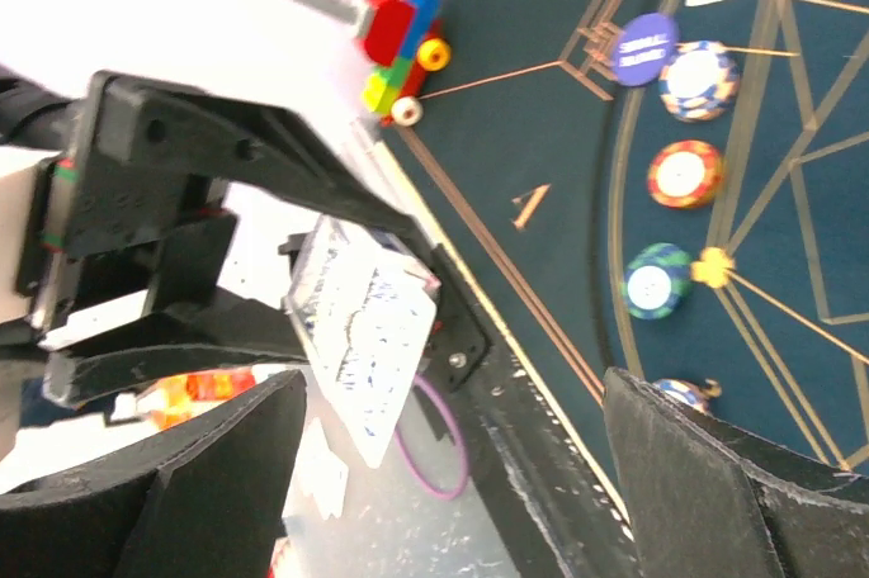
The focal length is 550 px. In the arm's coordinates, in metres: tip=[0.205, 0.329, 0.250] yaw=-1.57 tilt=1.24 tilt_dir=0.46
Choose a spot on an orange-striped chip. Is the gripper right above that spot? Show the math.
Orange-striped chip: at (685, 167)
Spot straight below the gripper: (792, 415)
Error right in the picture ≈ -0.035 m
Error up in the picture ≈ 0.147 m
Picture right, in the arm's axes = (cos(yaw), sin(yaw)) = (cos(-1.57), sin(-1.57)) = (0.001, -1.000)
Picture up, in the arm's axes = (-sin(yaw), cos(yaw)) = (1.000, 0.001)
Move = error right * picture right + error up * picture up = -0.035 * (0.001, -1.000) + 0.147 * (1.000, 0.001) = (0.147, 0.035) m
Target = tip + move = (0.205, 0.329) + (0.147, 0.035) = (0.352, 0.364) m
Length of the move = sqrt(0.147^2 + 0.035^2) = 0.151 m
Lined up (within 0.02 m)? 0.151 >= 0.02, so no
